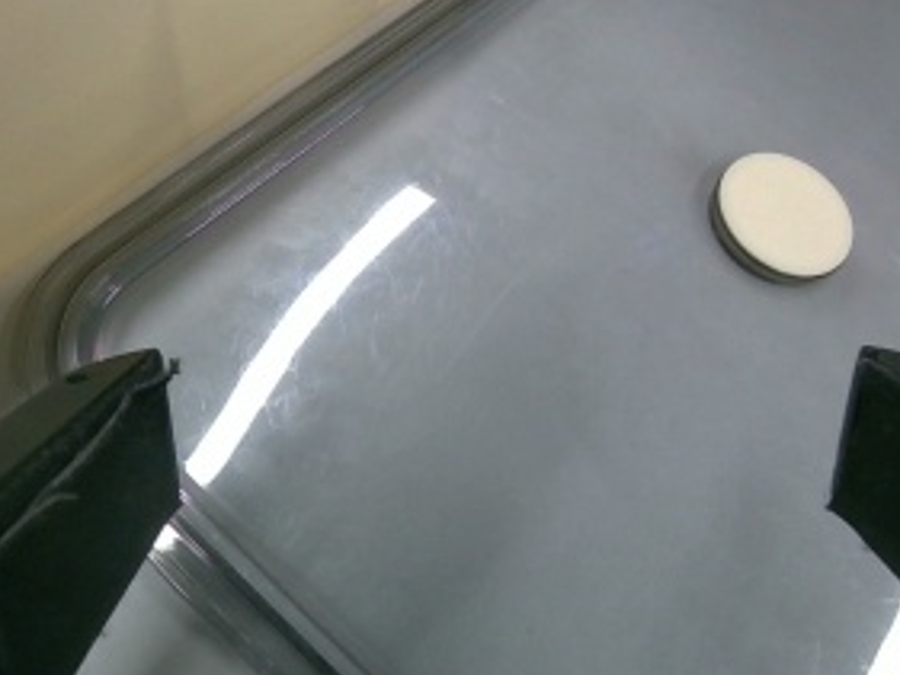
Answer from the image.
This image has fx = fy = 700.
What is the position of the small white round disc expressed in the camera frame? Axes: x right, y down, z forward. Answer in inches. (3.4, -1.1, 6.7)
